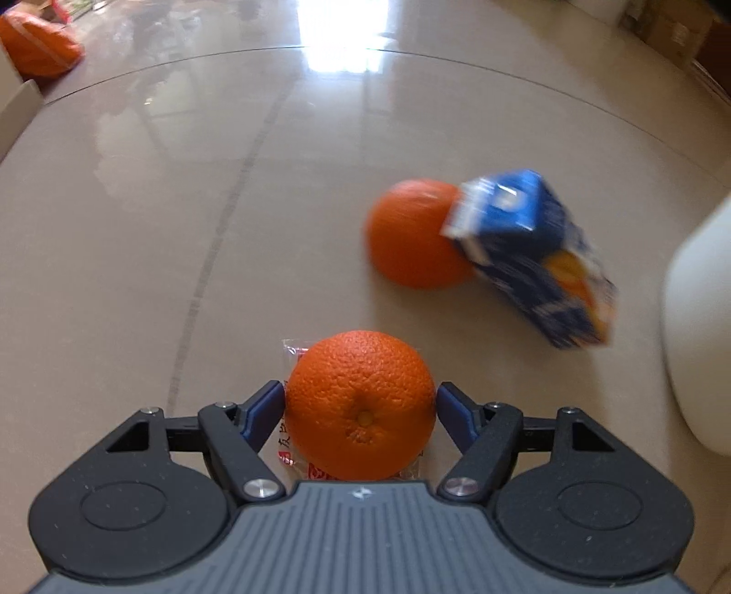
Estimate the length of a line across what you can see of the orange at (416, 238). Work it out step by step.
Actual size ≈ 7.3 cm
Edge pixels: (407, 180), (425, 287)
Size in pixels = √((425 - 407)² + (287 - 180)²) = 109 px
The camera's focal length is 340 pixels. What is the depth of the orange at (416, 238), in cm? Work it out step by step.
Distance from the camera = focal length · actual size / size in pixels = 340 · 7.3 / 109 = 22.8 cm
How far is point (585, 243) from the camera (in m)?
0.17
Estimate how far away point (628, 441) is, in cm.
18.9
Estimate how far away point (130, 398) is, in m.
0.20
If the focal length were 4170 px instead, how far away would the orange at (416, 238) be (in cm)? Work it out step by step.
Distance from the camera = focal length · actual size / size in pixels = 4170 · 7.3 / 109 = 279.3 cm
